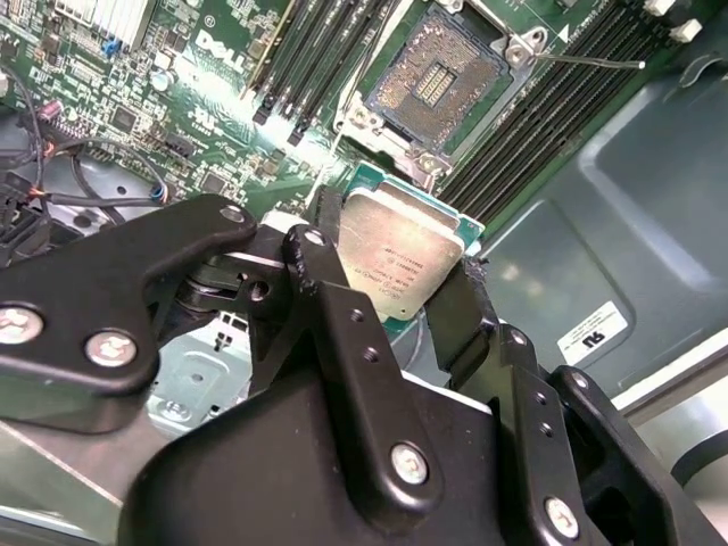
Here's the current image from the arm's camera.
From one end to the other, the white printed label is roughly 2.9 cm.
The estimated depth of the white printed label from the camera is 18.8 cm.
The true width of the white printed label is 1.3 cm.
